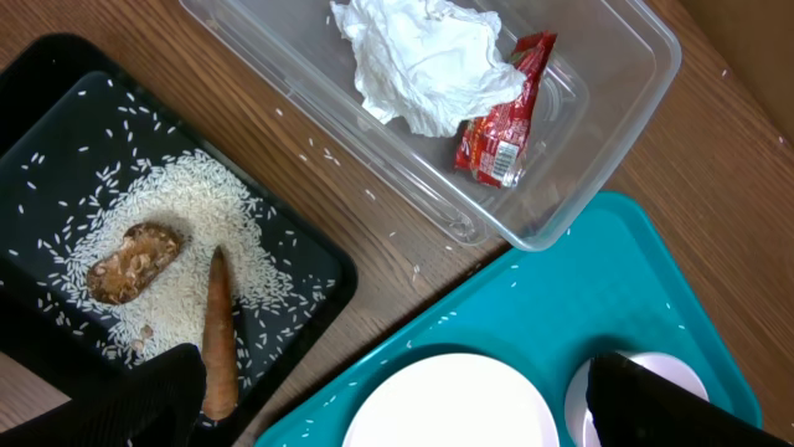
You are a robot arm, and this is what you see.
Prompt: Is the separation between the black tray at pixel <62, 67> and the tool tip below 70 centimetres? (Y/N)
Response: Y

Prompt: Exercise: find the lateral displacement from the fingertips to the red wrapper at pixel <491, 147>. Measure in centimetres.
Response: 7.7 centimetres to the right.

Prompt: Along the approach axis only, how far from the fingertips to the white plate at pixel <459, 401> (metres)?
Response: About 0.169 metres.

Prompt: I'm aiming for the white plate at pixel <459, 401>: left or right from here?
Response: For the white plate at pixel <459, 401>, it's right.

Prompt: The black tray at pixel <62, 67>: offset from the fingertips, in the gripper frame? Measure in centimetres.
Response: Go 24.2 centimetres to the left, 4.7 centimetres up and 23.7 centimetres forward.

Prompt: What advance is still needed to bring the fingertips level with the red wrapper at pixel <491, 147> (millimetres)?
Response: Something like 258 millimetres.

